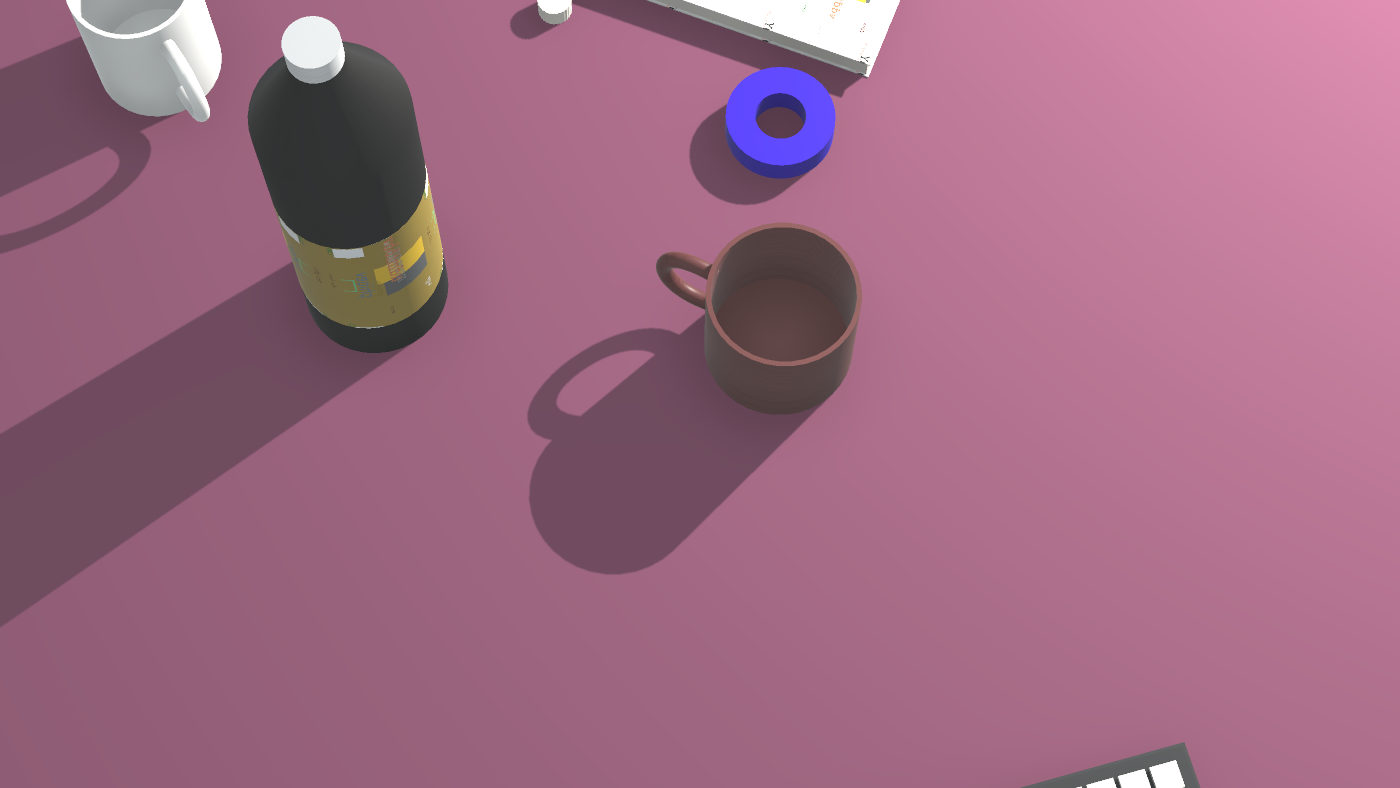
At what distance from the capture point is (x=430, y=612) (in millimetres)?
1505

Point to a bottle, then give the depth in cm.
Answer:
(350,188), 135.0 cm

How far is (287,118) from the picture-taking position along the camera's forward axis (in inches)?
52.10

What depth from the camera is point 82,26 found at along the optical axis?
153.2 cm

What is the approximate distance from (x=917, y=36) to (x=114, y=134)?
0.52 metres

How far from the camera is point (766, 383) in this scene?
150.6 cm

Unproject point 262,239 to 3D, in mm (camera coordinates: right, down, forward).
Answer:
(-272, -96, 1589)

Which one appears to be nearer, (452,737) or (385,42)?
(452,737)

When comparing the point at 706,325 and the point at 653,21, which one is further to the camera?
the point at 653,21

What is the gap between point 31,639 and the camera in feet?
4.91

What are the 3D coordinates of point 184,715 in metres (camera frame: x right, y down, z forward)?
(-0.299, 0.186, 1.481)

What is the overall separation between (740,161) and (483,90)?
171 mm

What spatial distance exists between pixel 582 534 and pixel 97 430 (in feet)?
0.99

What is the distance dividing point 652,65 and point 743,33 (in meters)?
0.06

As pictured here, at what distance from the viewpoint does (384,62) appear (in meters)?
1.36

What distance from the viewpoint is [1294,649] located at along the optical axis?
4.930 ft

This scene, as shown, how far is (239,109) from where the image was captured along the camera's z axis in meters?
1.62
